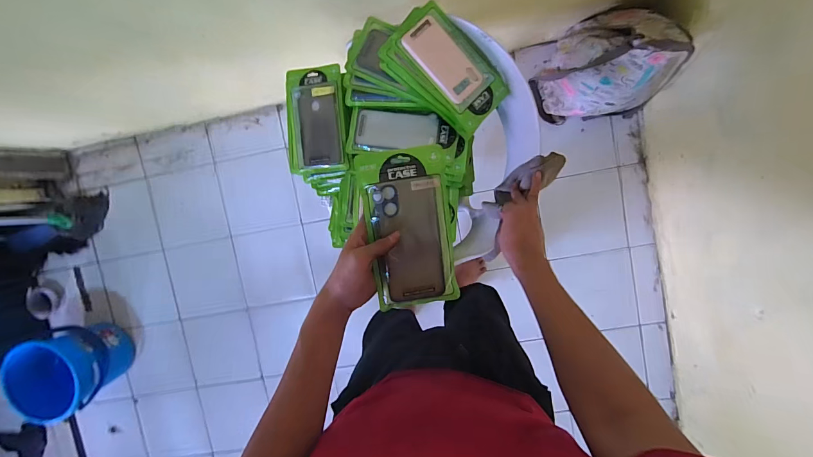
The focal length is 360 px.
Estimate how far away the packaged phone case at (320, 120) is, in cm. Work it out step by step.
Endpoints: (314, 67), (323, 173)
True size ≈ 21.4 cm
Apparent size = √((323 - 314)² + (173 - 67)²) = 106 px
Depth = focal length × true size / apparent size = 360 × 21.4 / 106 = 72.7 cm
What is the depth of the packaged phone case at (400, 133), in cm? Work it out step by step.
Endpoints: (352, 135), (463, 143)
True size ≈ 21.7 cm
Apparent size = √((463 - 352)² + (143 - 135)²) = 111 px
Depth = focal length × true size / apparent size = 360 × 21.7 / 111 = 70.4 cm
